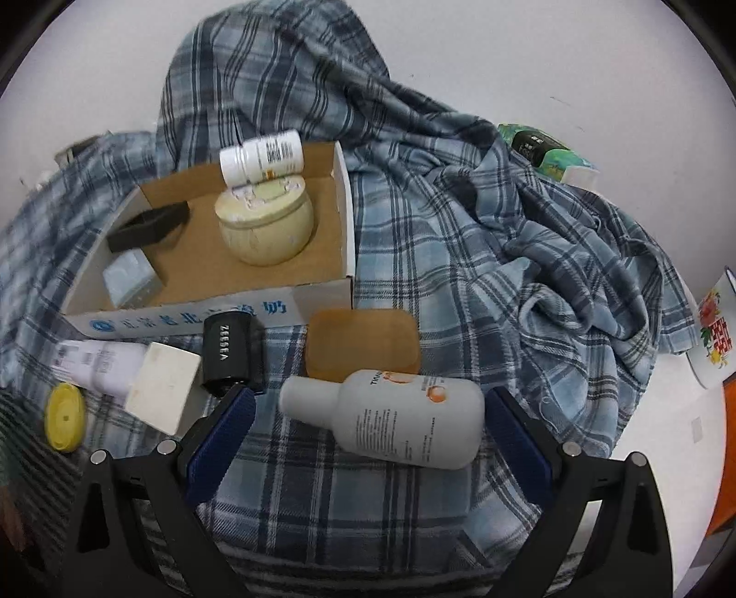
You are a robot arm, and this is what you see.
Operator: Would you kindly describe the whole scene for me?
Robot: A collection of small items, including bottles, a block and a round yellow object, is spread over a rumpled plaid cloth on a white surface. An open cardboard box holds a few more items, among them a round lidded jar. A dark two-fingered gripper reaches in from the bottom of the view.
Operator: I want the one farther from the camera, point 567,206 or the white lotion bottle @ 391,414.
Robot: point 567,206
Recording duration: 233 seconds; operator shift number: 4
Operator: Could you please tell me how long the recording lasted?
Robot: The recording lasted 233 seconds.
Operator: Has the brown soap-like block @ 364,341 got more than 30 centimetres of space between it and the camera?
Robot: No
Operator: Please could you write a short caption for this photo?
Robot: A robotic gripper reaches over assorted small items on a crumpled blue plaid cloth.
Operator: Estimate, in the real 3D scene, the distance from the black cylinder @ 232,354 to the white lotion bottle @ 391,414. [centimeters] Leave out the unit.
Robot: 8.2
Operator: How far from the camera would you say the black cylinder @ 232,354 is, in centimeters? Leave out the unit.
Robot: 12.7
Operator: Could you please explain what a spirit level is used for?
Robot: A spirit level is used to check whether a surface is perfectly horizontal or vertical.
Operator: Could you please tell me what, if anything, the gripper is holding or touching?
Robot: The gripper's jaws are on either side of a white bottle with printed text and small orange pictures, and they appear to be gripping it.
